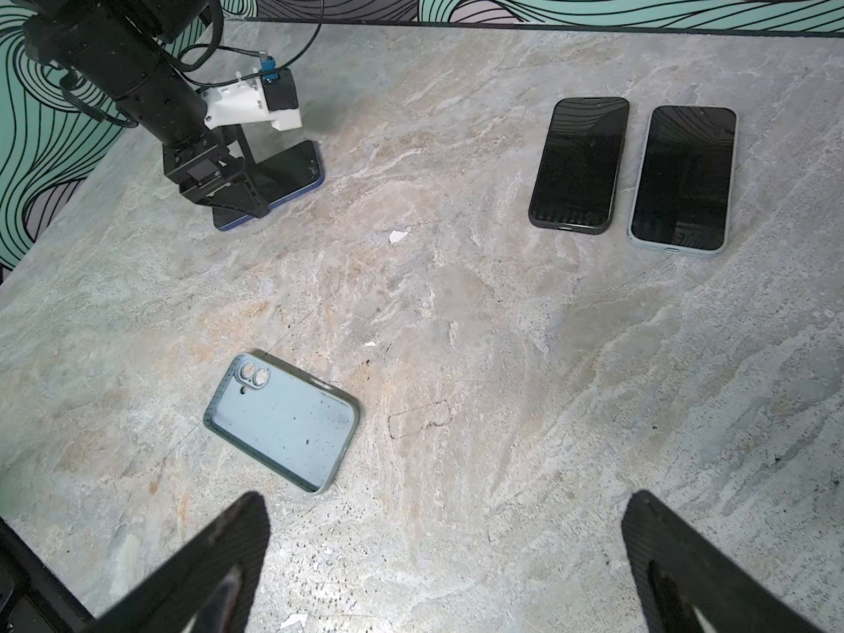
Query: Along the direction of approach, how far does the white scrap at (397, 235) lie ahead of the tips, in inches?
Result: 12.4 inches
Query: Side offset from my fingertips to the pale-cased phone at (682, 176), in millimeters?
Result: Right: 217 millimeters
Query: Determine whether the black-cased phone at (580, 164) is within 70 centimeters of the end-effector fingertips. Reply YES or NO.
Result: YES
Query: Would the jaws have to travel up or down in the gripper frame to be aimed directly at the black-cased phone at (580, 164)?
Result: Up
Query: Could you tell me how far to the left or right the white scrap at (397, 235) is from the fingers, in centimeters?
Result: Left: 4.3 centimeters
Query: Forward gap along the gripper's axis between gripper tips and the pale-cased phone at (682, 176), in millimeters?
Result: 274 millimeters
